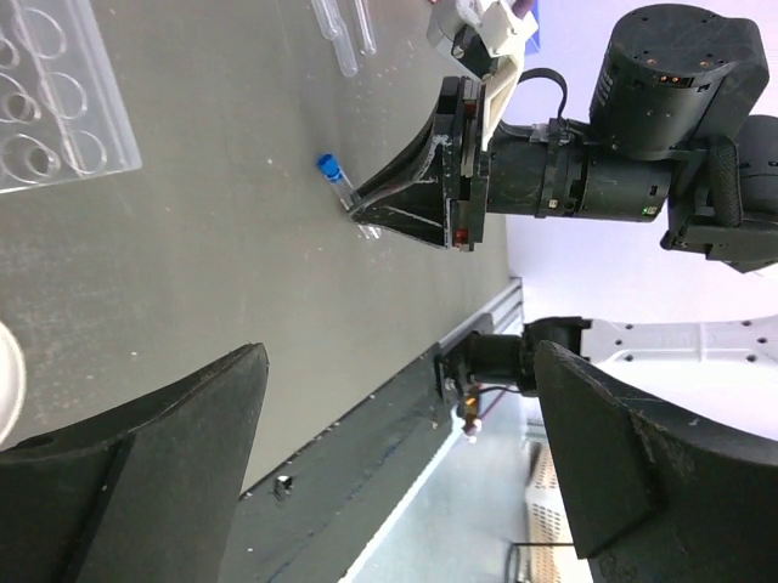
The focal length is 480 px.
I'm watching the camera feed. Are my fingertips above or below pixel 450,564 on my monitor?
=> The fingertips appear above pixel 450,564 in the camera image.
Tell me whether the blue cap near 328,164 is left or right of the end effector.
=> The answer is left.
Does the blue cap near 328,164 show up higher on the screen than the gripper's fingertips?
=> Yep.
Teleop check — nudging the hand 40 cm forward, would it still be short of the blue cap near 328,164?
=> nope
